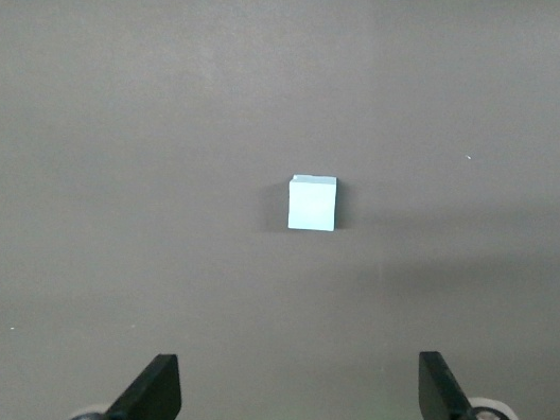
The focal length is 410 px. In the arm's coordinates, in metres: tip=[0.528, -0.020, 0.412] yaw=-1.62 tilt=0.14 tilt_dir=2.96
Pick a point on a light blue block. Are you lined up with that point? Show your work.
Light blue block: pixel (313, 192)
Going straight down, the gripper lands at: (324, 207)
Gap right in the picture ≈ -0.013 m
Gap up in the picture ≈ 0.020 m
Picture right, in the arm's axes = (cos(yaw), sin(yaw)) = (cos(-1.62), sin(-1.62)) = (-0.049, -0.999)
Picture up, in the arm's axes = (-sin(yaw), cos(yaw)) = (0.999, -0.049)
Move = gap right × picture right + gap up × picture up = -0.013 × (-0.049, -0.999) + 0.020 × (0.999, -0.049) = (0.021, 0.012) m
Target = tip + move = (0.528, -0.020) + (0.021, 0.012) = (0.549, -0.008) m
Distance to move = √(0.021² + 0.012²) = 0.024 m
Lined up (within 0.02 m)? 0.024 ≥ 0.02, so no
